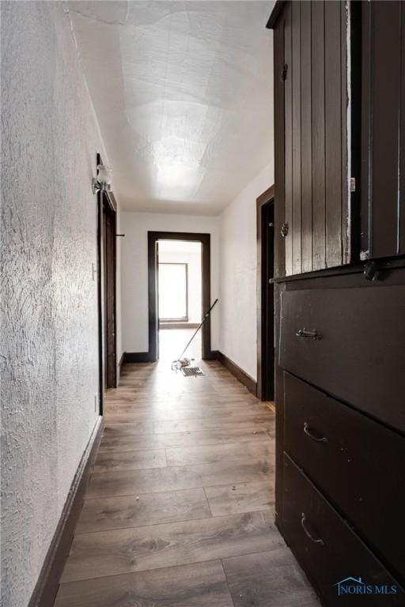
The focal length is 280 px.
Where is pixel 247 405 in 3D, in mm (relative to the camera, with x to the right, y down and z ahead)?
(413, 931, 2590)

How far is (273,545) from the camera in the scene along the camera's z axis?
1.14 metres

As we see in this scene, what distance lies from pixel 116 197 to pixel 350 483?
351 centimetres

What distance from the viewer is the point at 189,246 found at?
7.96 m

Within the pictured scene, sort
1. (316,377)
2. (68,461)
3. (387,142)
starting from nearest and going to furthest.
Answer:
(387,142) < (316,377) < (68,461)

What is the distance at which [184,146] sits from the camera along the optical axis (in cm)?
235

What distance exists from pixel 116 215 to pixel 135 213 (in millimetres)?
931

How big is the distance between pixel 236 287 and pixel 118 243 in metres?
1.58

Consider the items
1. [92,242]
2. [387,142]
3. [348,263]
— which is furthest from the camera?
[92,242]

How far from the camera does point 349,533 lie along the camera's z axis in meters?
0.76

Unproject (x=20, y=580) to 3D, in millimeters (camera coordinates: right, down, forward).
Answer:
(-477, 728, 749)

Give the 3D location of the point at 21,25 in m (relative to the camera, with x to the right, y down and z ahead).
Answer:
(-0.52, -0.80, 0.82)

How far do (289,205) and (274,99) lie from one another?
521 millimetres

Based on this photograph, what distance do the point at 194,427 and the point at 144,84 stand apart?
2280 mm

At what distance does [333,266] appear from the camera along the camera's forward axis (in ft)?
2.68

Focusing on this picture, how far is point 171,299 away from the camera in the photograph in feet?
29.5

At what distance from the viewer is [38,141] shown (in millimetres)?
921

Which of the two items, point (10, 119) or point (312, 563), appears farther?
point (312, 563)

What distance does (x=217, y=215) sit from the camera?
14.3 ft

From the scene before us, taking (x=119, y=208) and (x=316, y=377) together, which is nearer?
(x=316, y=377)

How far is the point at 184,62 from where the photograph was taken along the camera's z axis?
4.90 feet

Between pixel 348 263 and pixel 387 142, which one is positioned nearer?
pixel 387 142

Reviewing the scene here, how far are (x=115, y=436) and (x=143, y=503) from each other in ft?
2.37
